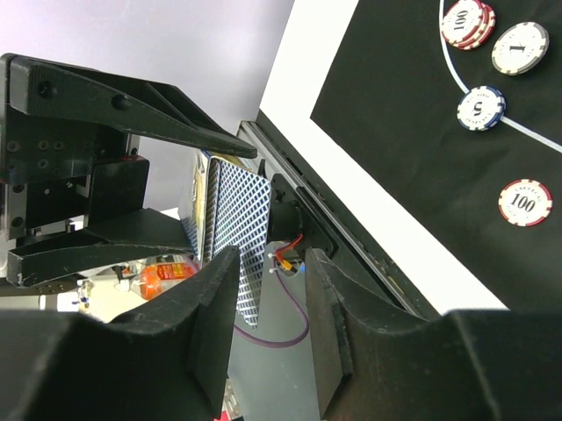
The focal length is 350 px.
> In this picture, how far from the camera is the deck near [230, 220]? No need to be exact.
0.17 metres
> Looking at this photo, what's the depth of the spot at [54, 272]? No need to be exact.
0.19 metres
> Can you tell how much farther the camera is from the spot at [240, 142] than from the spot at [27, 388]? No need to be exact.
0.18 metres
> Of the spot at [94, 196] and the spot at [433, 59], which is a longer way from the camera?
The spot at [433, 59]
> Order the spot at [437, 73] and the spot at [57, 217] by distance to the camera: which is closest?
The spot at [57, 217]
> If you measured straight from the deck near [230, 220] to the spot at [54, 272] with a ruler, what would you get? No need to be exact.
0.11 metres
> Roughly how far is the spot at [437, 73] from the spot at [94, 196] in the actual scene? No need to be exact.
0.35 metres
